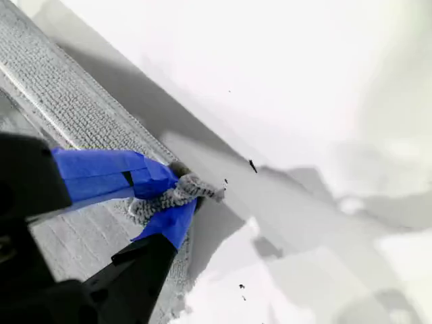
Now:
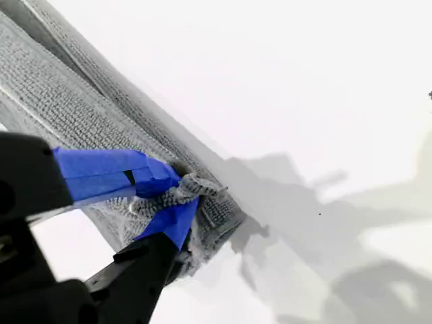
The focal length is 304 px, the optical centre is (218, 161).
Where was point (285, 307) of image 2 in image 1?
out of view
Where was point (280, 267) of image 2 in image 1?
out of view
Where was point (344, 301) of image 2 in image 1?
out of view
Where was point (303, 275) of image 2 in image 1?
out of view
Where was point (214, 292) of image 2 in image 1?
out of view
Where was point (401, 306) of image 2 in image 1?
out of view
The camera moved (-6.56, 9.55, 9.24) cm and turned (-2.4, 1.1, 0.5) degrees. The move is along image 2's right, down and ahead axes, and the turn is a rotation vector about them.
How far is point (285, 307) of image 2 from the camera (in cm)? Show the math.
Match in image 1: out of view, so can't triangulate
Depth ≈ 18.3 cm
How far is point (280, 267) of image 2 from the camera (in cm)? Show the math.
Match in image 1: out of view, so can't triangulate
Depth ≈ 17.9 cm
